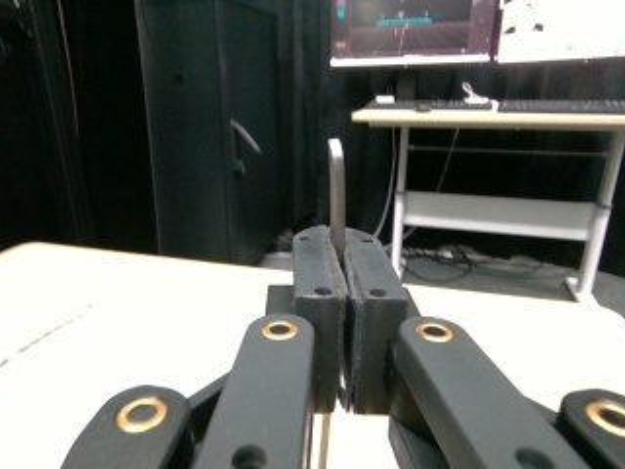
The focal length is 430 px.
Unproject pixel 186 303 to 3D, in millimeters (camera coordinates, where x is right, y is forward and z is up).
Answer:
(-141, 471, -78)

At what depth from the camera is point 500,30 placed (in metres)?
1.51

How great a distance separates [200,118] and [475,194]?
1191mm

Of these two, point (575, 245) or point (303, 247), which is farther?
point (575, 245)

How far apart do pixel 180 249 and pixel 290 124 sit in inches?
33.48

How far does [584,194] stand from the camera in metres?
1.73

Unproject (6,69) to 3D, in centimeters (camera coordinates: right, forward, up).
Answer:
(-94.4, 126.5, 51.0)

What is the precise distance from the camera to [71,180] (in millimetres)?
1410

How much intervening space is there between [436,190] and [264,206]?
77.5cm

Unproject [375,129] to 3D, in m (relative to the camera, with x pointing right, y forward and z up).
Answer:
(0.288, 1.948, 0.477)

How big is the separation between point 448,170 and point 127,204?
4.332 ft

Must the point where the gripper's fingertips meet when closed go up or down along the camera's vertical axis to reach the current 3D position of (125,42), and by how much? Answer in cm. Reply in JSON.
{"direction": "up", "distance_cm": 60.2}

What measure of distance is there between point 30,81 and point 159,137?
1.399ft

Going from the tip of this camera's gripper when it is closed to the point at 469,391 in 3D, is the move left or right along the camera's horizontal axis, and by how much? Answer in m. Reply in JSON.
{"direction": "right", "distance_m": 0.017}

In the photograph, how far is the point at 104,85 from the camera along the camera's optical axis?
1.35m

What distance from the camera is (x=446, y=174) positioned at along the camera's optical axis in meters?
1.89

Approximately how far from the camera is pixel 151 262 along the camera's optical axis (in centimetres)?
57.5

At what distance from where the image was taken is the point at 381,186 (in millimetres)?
2014

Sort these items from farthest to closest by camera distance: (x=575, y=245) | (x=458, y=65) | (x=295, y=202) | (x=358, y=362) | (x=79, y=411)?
(x=295, y=202)
(x=575, y=245)
(x=458, y=65)
(x=79, y=411)
(x=358, y=362)

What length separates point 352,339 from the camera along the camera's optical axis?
0.08 meters

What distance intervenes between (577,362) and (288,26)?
190.5 centimetres

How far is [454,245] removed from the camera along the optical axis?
2.08 metres

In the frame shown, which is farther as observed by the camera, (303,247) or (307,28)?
(307,28)

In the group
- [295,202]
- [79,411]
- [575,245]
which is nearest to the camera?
[79,411]

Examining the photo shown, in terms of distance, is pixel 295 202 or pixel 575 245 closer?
pixel 575 245

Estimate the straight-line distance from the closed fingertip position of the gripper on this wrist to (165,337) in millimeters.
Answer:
344

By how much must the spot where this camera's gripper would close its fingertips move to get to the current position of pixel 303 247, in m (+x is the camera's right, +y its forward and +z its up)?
(-0.006, -0.015, 0.004)
